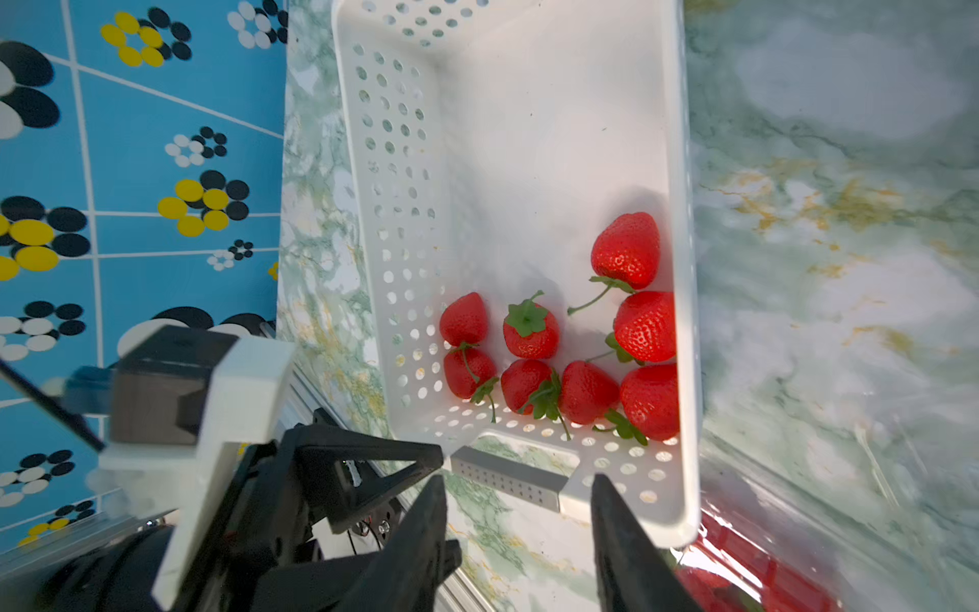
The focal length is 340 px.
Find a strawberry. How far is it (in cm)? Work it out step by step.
Position in the image: (532, 334)
Edges: (517, 304), (543, 358)
Apparent span = sqrt((543 - 517)**2 + (358 - 304)**2) = 60 px
True span ~ 4.0 cm
Distance from the camera = focal length * true span / apparent span = 340 * 4.0 / 60 = 22.7 cm
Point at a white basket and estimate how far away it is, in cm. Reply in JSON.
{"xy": [514, 107], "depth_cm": 24.8}
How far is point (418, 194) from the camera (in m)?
0.27
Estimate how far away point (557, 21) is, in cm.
22.3
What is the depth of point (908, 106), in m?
0.14
